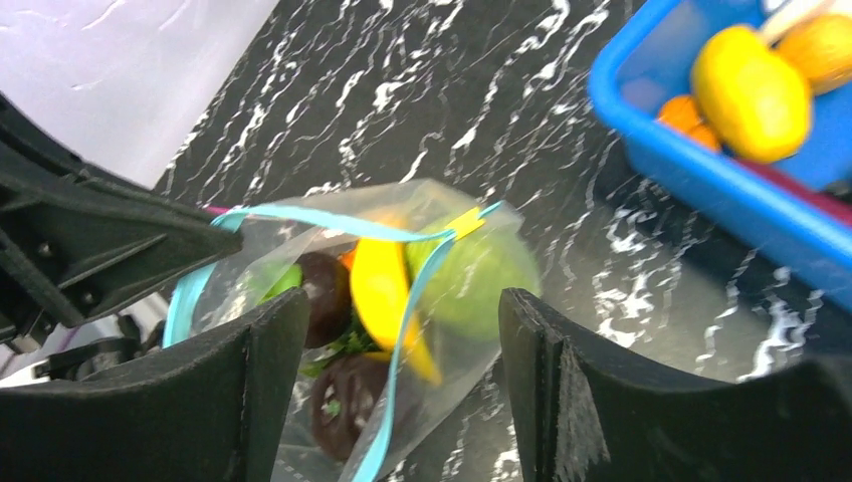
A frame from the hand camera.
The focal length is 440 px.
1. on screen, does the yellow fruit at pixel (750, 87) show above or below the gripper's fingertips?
Above.
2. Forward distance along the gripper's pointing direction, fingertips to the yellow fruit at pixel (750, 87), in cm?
21.8 centimeters.
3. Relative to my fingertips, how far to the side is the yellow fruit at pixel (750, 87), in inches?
Right: 10.3 inches.
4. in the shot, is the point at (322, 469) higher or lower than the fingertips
Lower.
